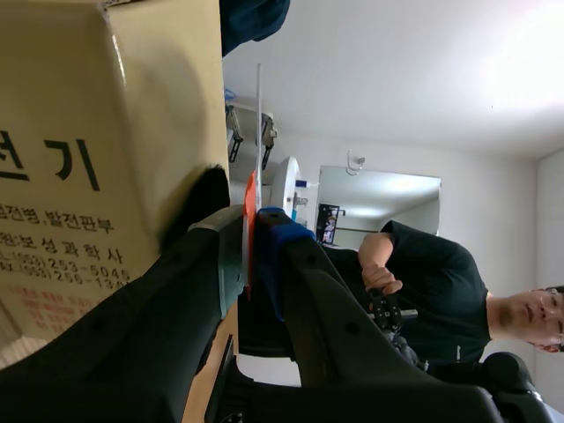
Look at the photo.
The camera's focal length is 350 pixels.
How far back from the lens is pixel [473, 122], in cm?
205 centimetres

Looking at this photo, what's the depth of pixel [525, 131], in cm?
207 centimetres

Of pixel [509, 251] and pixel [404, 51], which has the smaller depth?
pixel [404, 51]

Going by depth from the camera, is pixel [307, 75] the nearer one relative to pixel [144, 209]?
no

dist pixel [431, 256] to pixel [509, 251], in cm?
181 centimetres

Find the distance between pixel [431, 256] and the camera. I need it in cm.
103 centimetres

